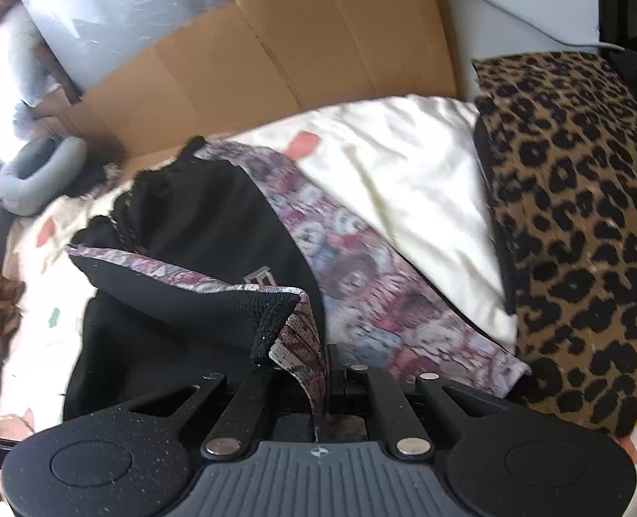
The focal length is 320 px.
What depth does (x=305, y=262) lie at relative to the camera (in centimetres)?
26.6

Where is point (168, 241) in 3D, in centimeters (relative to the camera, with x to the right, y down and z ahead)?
(-16.5, -2.1, 33.0)

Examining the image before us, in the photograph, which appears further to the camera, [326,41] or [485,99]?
[326,41]

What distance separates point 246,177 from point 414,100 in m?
0.213

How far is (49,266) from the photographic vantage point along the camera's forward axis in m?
0.473

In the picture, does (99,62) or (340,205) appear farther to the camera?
(99,62)

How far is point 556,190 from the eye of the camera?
0.160 meters

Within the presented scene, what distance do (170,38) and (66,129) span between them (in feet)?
1.536

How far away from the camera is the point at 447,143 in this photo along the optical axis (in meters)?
0.282

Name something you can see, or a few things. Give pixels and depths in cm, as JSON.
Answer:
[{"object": "leopard-print cloth", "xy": [586, 224], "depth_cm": 14.7}]

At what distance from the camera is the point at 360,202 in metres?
0.283

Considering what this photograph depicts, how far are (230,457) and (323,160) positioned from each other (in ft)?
1.073

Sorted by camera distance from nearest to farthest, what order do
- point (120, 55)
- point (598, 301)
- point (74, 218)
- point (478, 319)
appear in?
point (598, 301), point (478, 319), point (120, 55), point (74, 218)

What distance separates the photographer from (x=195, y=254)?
1.021ft

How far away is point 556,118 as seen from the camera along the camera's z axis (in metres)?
0.173

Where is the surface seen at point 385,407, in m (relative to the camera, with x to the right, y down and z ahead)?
(0.016, 0.036, 0.073)

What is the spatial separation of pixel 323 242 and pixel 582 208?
0.199 meters

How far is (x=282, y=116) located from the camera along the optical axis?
18.40 inches
